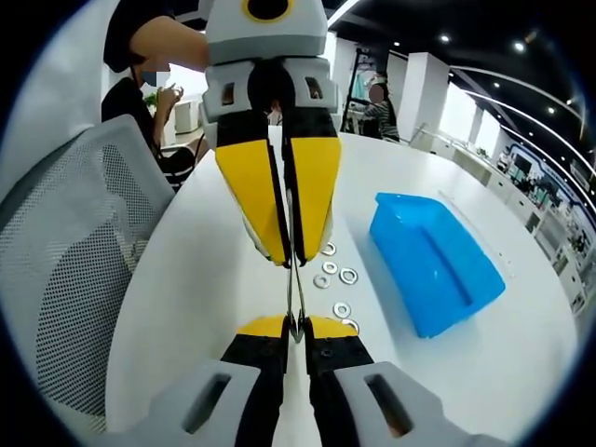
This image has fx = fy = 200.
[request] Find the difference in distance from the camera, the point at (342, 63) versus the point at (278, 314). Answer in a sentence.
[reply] The range offset of the point at (342, 63) beyond the point at (278, 314) is 292.9 cm.
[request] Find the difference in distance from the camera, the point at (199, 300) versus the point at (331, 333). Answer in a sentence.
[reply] The range offset of the point at (199, 300) beyond the point at (331, 333) is 6.2 cm.
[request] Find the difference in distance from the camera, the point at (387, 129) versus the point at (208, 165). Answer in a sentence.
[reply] The range offset of the point at (387, 129) beyond the point at (208, 165) is 153.3 cm.
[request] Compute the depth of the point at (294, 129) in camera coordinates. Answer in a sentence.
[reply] From the viewpoint of this photo, the point at (294, 129) is 7.5 cm away.
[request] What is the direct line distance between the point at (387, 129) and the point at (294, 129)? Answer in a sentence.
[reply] The 3D distance between the point at (387, 129) and the point at (294, 129) comes to 233.7 cm.
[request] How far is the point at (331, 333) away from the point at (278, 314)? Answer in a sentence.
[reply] In the real scene, the point at (331, 333) and the point at (278, 314) are separated by 7.5 cm, point to point.
